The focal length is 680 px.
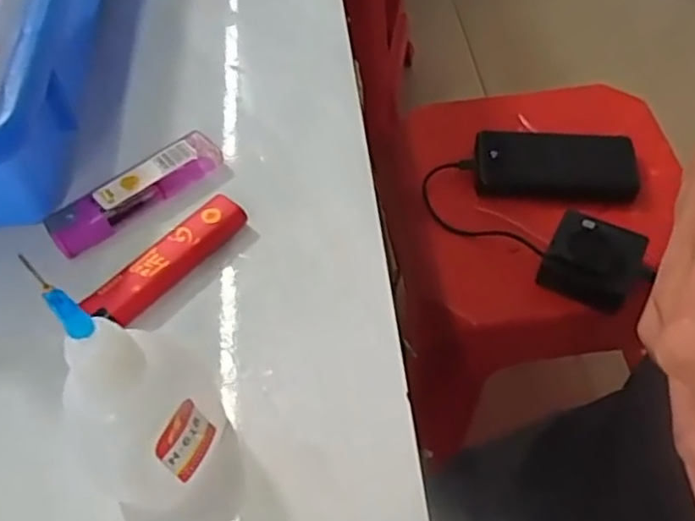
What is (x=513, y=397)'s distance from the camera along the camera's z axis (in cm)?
66.1

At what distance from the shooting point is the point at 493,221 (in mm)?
657

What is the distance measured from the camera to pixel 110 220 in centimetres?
28.1

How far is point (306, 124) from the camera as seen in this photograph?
32.8cm

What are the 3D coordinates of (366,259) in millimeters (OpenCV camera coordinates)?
(8, -1, 283)

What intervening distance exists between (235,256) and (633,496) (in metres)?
0.255

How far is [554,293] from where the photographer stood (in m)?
0.613

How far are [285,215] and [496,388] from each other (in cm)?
42.8

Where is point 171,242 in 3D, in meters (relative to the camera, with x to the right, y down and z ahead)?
(-0.070, -0.007, 0.269)

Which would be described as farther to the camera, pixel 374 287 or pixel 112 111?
pixel 112 111

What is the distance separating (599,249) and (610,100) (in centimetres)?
24.8

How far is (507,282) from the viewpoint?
630 millimetres

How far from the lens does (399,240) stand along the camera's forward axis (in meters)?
0.655

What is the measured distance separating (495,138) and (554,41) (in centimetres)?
156.2

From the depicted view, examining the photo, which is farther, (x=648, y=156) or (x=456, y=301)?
(x=648, y=156)

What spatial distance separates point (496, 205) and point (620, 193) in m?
0.123

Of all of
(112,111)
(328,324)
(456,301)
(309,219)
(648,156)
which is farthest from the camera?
(648,156)

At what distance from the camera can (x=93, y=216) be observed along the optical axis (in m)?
0.280

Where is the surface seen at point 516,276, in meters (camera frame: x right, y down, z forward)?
(0.158, 0.015, 0.631)

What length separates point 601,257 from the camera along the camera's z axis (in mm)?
574

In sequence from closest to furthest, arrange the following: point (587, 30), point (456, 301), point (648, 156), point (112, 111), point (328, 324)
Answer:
point (328, 324)
point (112, 111)
point (456, 301)
point (648, 156)
point (587, 30)

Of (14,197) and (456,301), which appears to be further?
(456,301)

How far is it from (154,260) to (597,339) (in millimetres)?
511
